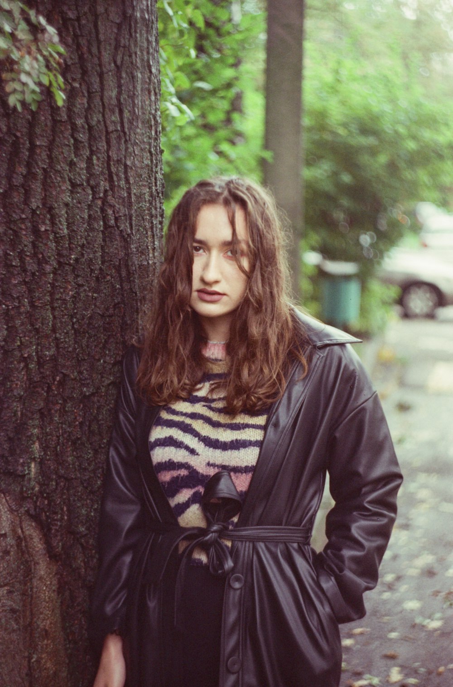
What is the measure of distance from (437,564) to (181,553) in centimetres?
294

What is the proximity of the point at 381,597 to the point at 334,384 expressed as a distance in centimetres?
249

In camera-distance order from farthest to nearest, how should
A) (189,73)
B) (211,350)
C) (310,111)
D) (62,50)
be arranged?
(310,111) → (189,73) → (211,350) → (62,50)

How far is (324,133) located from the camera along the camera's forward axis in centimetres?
950

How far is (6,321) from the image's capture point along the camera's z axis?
2023 mm

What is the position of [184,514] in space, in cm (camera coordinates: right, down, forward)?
(-13, 50, 210)

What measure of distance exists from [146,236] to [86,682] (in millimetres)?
1491

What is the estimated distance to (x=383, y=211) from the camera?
33.8 feet

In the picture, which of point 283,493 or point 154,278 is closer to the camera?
point 283,493

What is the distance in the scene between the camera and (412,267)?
14.4 metres

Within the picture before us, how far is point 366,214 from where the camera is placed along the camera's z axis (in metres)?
10.2

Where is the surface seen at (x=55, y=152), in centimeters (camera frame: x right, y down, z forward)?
(-49, -55, 204)

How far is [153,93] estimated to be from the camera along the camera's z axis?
7.70 ft

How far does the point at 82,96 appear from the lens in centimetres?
208

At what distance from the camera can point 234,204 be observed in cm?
212

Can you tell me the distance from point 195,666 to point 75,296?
1139mm

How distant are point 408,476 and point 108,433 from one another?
13.9 ft

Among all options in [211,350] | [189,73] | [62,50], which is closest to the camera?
[62,50]

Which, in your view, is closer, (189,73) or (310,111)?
(189,73)

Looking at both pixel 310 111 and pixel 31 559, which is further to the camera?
pixel 310 111

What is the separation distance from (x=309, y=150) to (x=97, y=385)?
312 inches

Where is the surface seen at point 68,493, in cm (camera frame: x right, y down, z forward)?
(-49, 47, 221)

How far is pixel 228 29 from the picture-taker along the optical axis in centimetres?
402
